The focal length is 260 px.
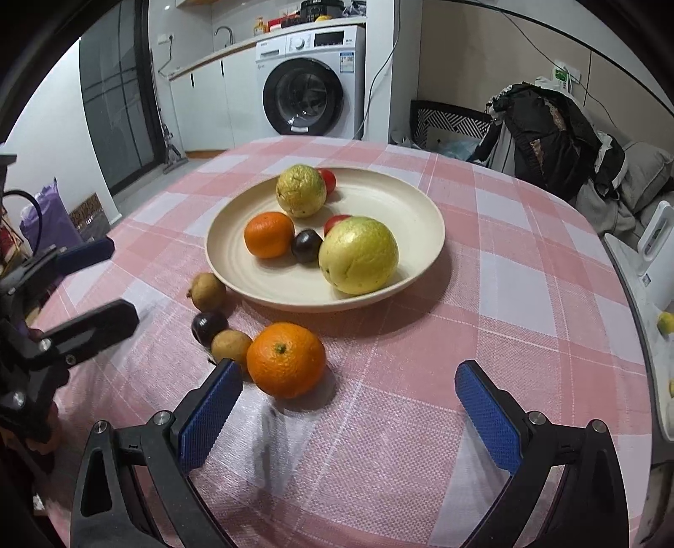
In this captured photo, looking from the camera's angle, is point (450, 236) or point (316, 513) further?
point (450, 236)

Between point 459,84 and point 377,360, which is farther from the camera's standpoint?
point 459,84

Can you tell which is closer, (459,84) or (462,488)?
(462,488)

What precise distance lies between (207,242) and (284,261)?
6.4cm

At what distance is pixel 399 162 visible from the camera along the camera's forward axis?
34.6 cm

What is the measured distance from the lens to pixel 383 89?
865 millimetres

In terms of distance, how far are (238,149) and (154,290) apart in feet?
1.222

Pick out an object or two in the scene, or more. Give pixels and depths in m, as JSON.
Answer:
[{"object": "round cream plate", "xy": [421, 202], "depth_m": 0.219}, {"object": "dimpled orange", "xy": [285, 358], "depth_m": 0.112}]

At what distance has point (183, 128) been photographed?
1.529 metres

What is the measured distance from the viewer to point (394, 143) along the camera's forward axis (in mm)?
1102

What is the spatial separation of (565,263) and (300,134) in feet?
4.193

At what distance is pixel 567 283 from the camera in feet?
0.605

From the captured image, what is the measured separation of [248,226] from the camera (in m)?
0.182

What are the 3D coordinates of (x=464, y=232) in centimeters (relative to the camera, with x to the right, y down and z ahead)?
(11.0, -5.8, 22.8)

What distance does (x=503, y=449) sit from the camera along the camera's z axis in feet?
0.206

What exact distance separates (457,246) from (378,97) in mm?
1076

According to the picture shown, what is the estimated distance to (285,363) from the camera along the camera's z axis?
11.1 cm

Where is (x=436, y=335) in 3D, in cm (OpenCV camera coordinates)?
(5.5, 2.7, 15.5)
